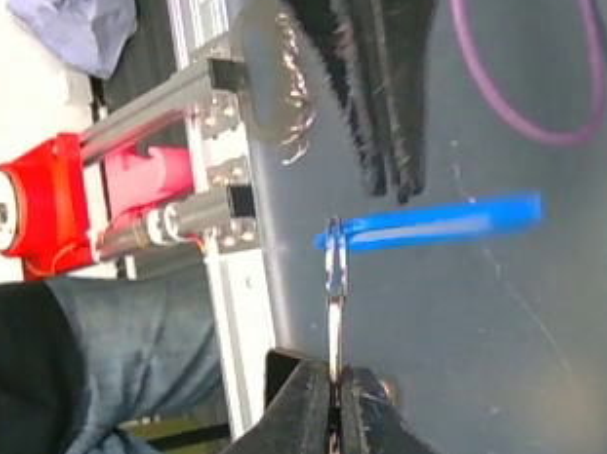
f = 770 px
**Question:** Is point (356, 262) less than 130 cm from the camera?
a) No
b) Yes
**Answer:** b

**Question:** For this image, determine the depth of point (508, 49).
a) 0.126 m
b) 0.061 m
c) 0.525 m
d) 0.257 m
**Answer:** c

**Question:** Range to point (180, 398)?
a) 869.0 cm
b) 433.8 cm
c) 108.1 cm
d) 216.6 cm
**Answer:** c

